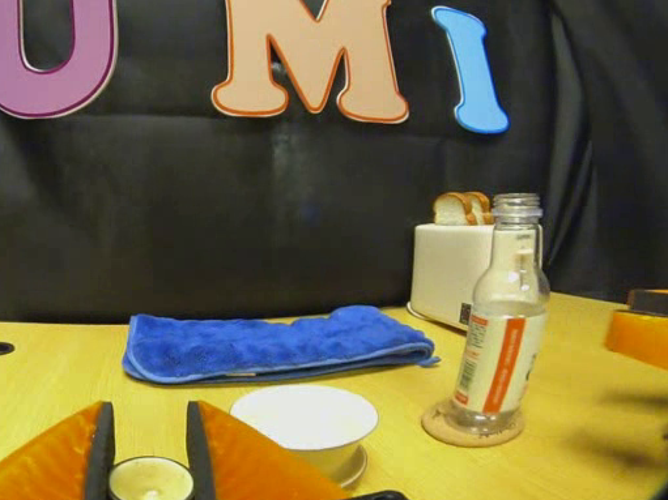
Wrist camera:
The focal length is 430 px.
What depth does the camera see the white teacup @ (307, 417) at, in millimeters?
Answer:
Roughly 235 millimeters.
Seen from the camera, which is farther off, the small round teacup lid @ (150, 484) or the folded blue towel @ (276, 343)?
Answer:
It would be the folded blue towel.
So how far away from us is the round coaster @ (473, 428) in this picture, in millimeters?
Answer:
Estimated at 293 millimeters.
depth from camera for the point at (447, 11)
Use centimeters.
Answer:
70.4 centimeters.
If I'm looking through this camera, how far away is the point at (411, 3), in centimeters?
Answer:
Maybe 66.1 centimeters.
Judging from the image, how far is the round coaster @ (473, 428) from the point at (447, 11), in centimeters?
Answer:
Somewhere around 79.6 centimeters.
